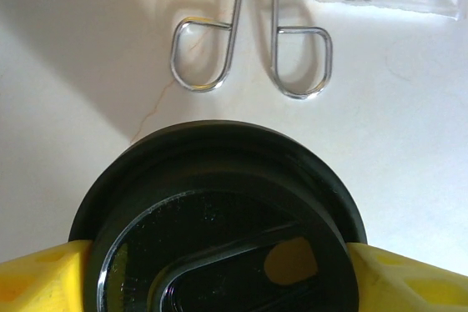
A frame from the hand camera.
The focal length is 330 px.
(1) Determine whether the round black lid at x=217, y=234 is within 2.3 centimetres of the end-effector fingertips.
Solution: Yes.
